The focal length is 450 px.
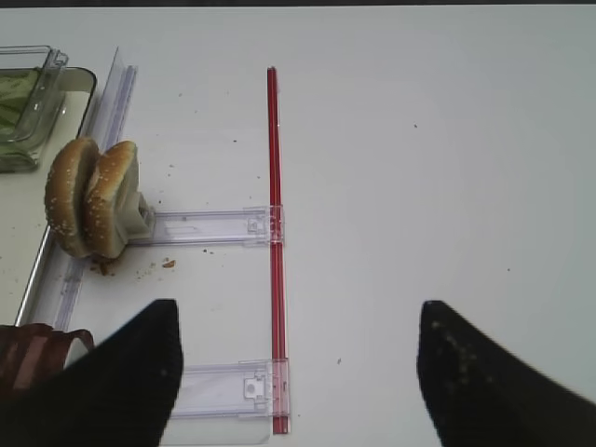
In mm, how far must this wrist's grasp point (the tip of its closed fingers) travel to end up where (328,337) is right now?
216

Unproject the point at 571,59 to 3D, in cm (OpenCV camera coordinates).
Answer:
(30.4, -16.9, 51.4)

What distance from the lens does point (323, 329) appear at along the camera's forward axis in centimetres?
32.9

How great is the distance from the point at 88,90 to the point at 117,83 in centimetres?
3.2

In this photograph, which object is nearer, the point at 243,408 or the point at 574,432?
the point at 574,432

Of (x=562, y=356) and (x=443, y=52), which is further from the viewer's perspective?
(x=443, y=52)

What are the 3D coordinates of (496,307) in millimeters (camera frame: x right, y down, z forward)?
(147, 74, 343)

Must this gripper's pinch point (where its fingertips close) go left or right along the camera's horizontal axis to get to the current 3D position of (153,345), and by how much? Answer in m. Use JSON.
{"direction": "left", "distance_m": 0.032}

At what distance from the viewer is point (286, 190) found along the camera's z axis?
399 mm

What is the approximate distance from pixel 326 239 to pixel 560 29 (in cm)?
41.3

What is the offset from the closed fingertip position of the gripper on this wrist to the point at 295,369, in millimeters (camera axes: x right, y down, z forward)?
(-3, 77, 195)

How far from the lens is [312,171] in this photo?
412mm

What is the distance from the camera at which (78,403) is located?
72mm

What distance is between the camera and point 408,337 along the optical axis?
0.328 meters

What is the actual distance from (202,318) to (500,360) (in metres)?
0.275

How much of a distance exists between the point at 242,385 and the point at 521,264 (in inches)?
9.20

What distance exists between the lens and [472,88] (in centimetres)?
48.1

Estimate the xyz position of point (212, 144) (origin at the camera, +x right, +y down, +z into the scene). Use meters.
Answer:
(-0.082, -0.061, 0.426)

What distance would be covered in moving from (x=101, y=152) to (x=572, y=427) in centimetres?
42.4

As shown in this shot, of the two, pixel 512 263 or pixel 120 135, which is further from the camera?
pixel 120 135

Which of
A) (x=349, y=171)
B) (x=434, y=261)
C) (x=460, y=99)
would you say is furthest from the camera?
(x=460, y=99)

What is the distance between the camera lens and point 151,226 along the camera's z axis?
1.184 feet

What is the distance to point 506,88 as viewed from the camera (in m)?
0.484

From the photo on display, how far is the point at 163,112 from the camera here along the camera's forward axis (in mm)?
452

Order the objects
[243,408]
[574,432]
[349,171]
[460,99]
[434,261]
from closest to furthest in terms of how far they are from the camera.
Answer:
[574,432] → [243,408] → [434,261] → [349,171] → [460,99]

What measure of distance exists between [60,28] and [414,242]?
1.508ft

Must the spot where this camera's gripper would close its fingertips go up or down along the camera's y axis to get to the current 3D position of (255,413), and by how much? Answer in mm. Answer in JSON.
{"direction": "down", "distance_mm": 100}
